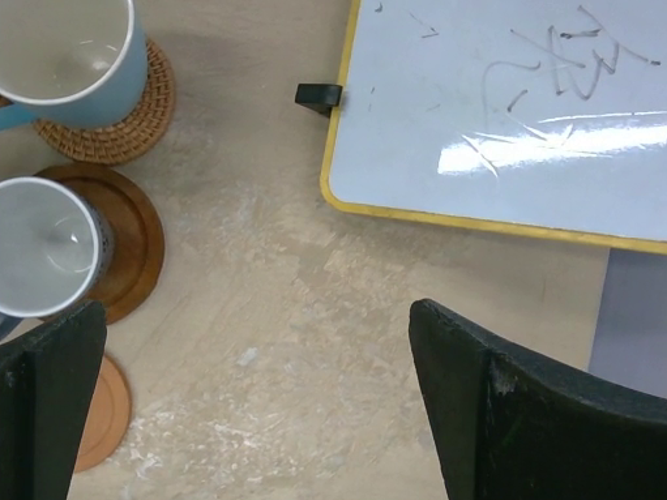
Along the approach direction, how far is the whiteboard at pixel 505,68 past the fingertips in inches? Digits only.
=> 7.0
my fingertips and the light blue cup at pixel 50,38, less than 7 inches apart?
=> no
Side of the whiteboard at pixel 505,68 with respect to the end effector: left or right?
=> right
